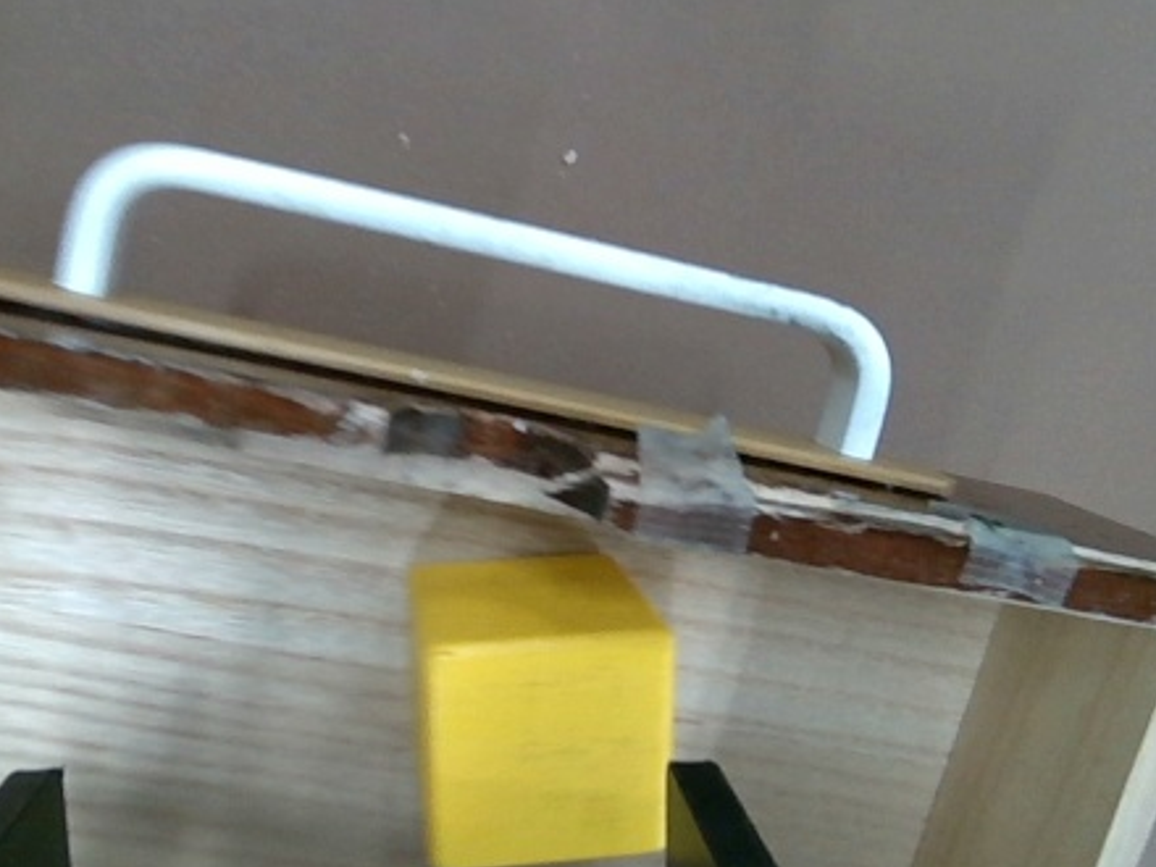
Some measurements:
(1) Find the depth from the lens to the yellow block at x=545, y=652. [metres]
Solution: ~0.183 m
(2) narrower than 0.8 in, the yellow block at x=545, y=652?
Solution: no
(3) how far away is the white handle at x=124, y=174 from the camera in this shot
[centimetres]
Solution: ~18.4 cm
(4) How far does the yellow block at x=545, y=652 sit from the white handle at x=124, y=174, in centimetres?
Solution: ~11.5 cm
